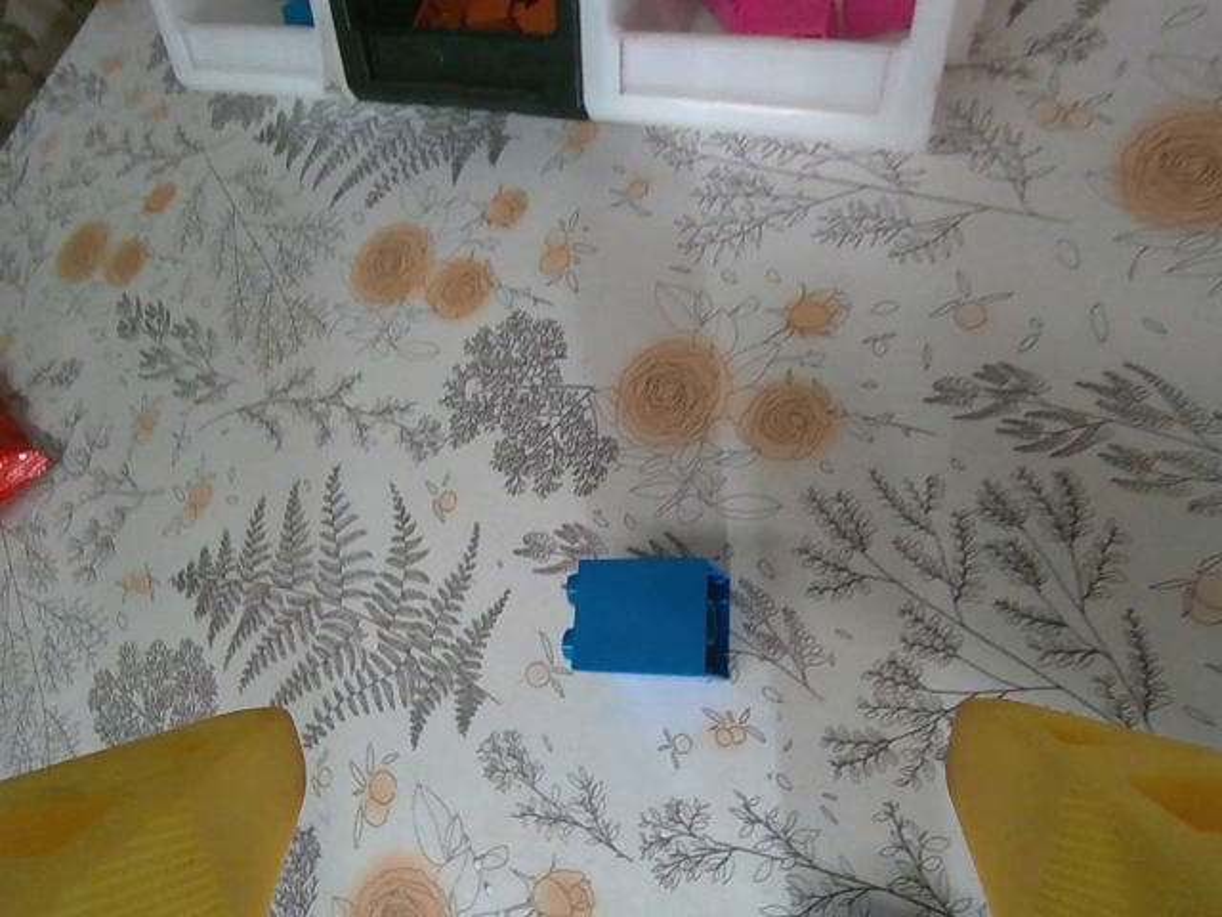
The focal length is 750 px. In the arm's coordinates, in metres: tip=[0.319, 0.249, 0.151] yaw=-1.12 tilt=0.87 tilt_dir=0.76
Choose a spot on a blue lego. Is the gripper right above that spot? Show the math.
Blue lego: at (652, 616)
Where the gripper would land: (783, 746)
Error right in the picture ≈ -0.028 m
Error up in the picture ≈ 0.034 m
Picture right, in the arm's axes = (cos(yaw), sin(yaw)) = (cos(-1.12), sin(-1.12)) = (0.436, -0.900)
Picture up, in the arm's axes = (-sin(yaw), cos(yaw)) = (0.900, 0.436)
Move = error right × picture right + error up × picture up = -0.028 × (0.436, -0.900) + 0.034 × (0.900, 0.436) = (0.018, 0.040) m
Target = tip + move = (0.319, 0.249) + (0.018, 0.040) = (0.337, 0.289) m
Distance to move = √(0.018² + 0.040²) = 0.044 m
Lined up (within 0.02 m)? 0.044 ≥ 0.02, so no
